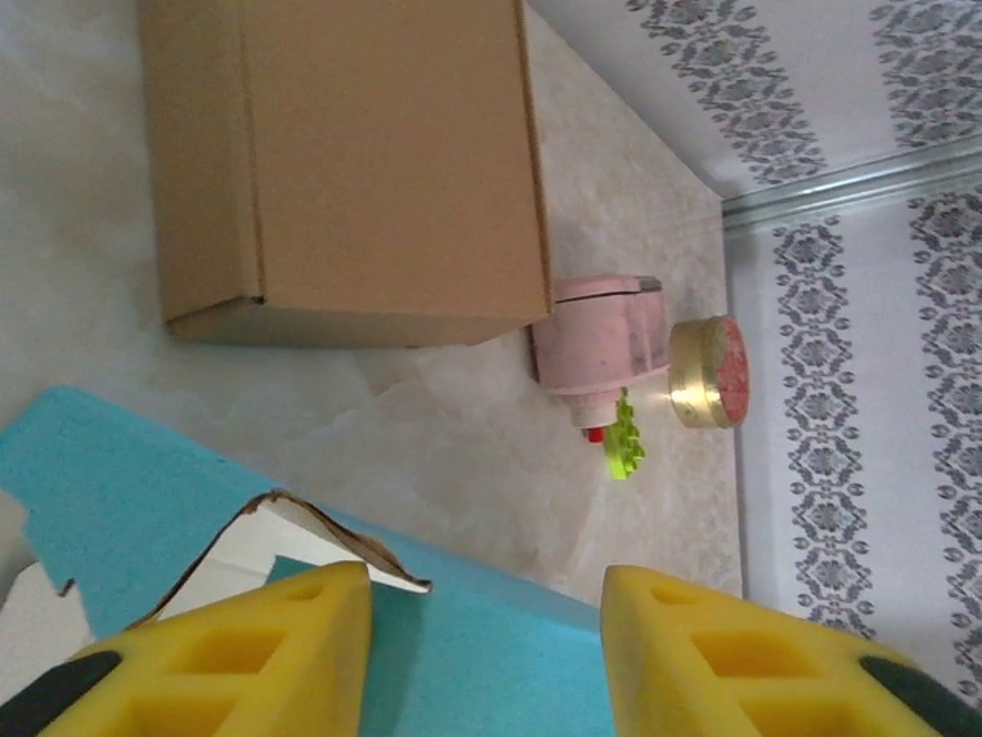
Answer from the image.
Aim at the box located at [346, 157] image vertical direction: up
finger-to-pink toy located at [602, 341] gap: 236 millimeters
the box located at [346, 157] approach depth from the jaw tips: 127 millimeters
fingertip-to-box located at [346, 157] lateral offset: 43 millimeters to the left
